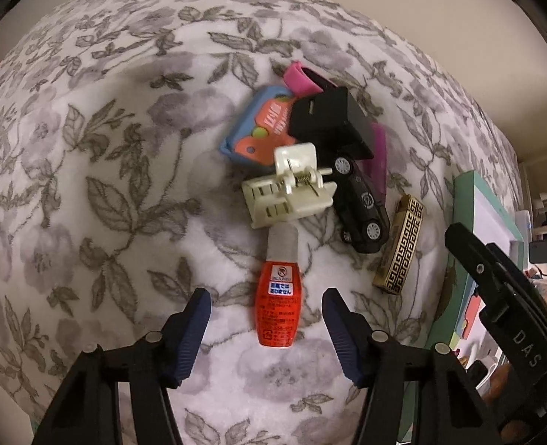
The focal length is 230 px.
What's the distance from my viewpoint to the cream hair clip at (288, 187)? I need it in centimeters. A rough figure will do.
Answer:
Seen from the camera, the cream hair clip at (288, 187) lies at a depth of 11 cm.
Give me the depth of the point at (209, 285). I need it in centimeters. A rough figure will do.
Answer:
In camera coordinates, the point at (209, 285) has a depth of 14 cm.
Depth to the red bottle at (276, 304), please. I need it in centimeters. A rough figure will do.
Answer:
From where the picture was taken, the red bottle at (276, 304) is about 12 cm away.
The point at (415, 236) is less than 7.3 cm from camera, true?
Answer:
no
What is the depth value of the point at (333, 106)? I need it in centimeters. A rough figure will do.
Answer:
In this image, the depth of the point at (333, 106) is roughly 12 cm.
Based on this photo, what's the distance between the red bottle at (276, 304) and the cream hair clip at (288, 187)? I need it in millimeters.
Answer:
The straight-line distance between the red bottle at (276, 304) and the cream hair clip at (288, 187) is 65 mm.
